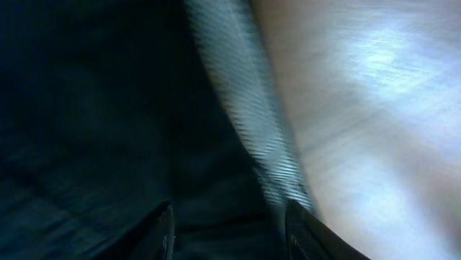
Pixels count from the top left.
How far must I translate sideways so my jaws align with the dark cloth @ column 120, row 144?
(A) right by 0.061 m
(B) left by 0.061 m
B
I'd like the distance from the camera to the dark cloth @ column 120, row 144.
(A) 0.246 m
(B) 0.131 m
B
